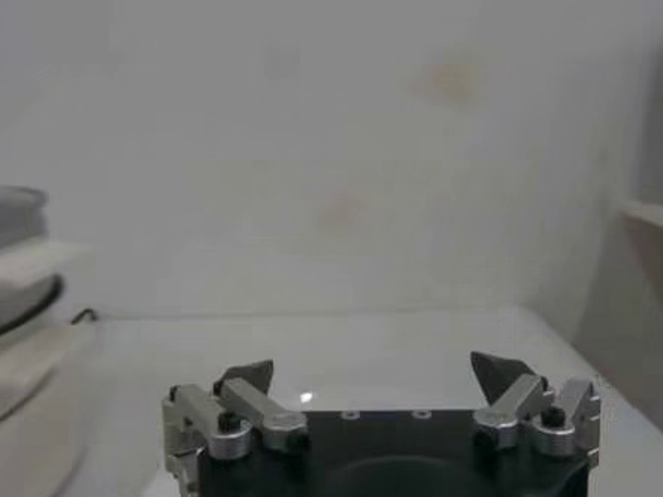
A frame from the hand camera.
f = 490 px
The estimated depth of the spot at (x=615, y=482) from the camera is 0.369 m.
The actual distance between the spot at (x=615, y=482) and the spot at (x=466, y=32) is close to 0.533 m.
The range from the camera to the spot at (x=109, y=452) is 0.430 m.
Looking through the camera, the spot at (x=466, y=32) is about 0.630 m away.
